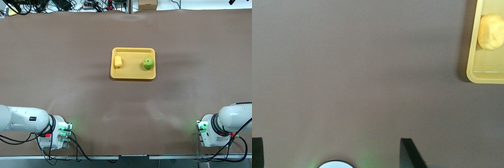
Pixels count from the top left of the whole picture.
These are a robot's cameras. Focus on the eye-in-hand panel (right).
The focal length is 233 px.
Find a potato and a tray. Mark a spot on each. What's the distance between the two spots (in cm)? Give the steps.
Potato: pixel (491, 32), depth ≈ 57.6 cm
Tray: pixel (500, 76), depth ≈ 63.3 cm
Difference across the image ≈ 13.0 cm
Depth difference = 63.3 − 57.6 = 5.7 cm
Total distance = √(difference across the image² + depth difference²) = √(13.0² + 5.7²) = 14.2 cm
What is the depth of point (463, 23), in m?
0.610
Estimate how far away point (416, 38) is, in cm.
62.5
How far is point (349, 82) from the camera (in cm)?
66.6
